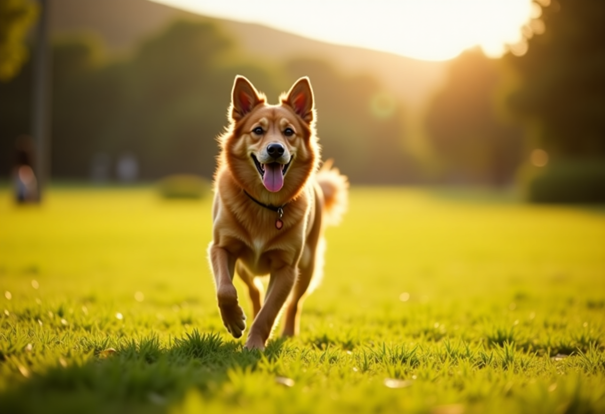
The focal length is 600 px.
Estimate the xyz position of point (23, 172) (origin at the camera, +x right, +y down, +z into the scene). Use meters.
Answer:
(-10.47, -1.28, 22.59)

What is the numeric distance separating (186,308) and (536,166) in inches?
1166

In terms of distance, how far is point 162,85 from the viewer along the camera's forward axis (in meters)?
61.2

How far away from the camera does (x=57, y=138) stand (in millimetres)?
57250

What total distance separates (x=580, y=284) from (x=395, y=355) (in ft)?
20.7

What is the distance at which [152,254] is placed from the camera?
41.2ft

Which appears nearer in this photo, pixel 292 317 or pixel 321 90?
pixel 292 317

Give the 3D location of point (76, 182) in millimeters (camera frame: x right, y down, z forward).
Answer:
(-19051, -2037, 50812)

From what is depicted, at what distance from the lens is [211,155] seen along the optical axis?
57750 mm

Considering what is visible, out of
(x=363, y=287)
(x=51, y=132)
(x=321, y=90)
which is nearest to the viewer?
(x=363, y=287)

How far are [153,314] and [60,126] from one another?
184 feet

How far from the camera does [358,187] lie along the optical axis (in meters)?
55.0

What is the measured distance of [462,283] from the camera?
969 centimetres

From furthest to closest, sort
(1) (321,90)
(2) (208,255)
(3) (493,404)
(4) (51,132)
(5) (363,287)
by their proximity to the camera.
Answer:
(1) (321,90)
(4) (51,132)
(5) (363,287)
(2) (208,255)
(3) (493,404)

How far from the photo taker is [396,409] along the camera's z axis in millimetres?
2932

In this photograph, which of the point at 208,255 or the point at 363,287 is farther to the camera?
the point at 363,287

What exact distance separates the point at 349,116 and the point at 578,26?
3971cm

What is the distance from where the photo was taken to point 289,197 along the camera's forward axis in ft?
16.0

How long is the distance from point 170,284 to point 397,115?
63046 millimetres

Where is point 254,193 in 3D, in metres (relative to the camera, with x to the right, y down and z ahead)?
(-0.38, -0.11, 4.82)

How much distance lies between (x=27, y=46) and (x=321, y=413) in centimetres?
5916

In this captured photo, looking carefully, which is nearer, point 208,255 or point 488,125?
point 208,255

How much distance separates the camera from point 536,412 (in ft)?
9.53
